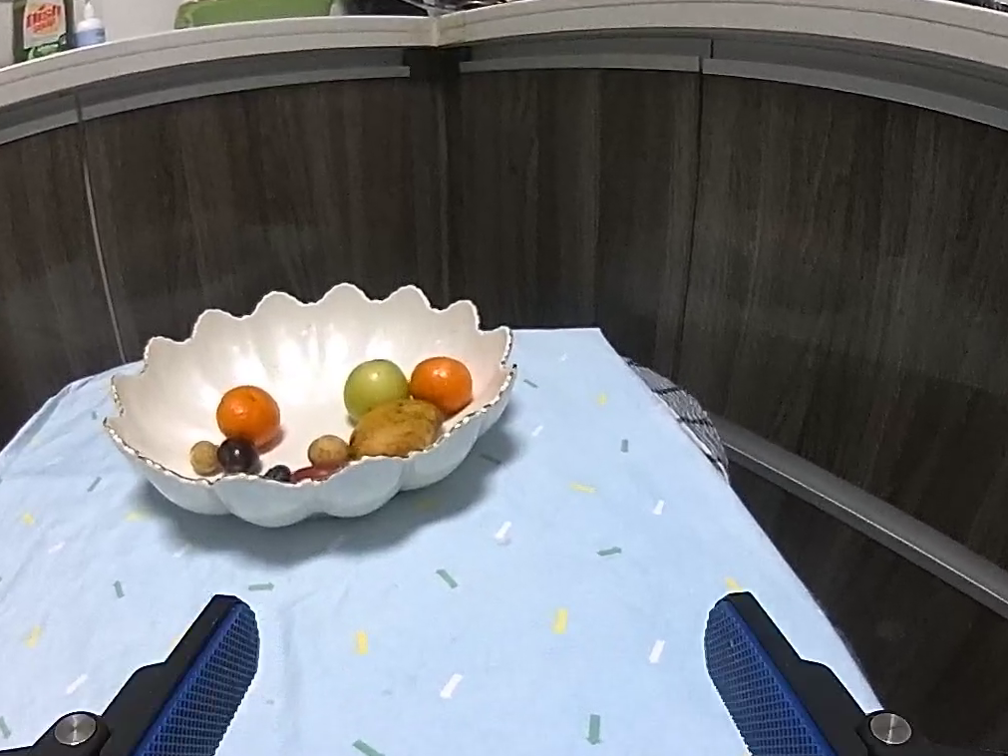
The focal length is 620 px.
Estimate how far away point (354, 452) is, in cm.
36.6
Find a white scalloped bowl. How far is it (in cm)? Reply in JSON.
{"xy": [297, 350], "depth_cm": 50.5}
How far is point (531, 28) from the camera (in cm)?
52.2
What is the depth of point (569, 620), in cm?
28.8
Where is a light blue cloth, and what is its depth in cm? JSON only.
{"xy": [64, 579], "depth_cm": 30.2}
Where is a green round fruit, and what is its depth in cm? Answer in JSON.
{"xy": [380, 382], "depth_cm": 42.1}
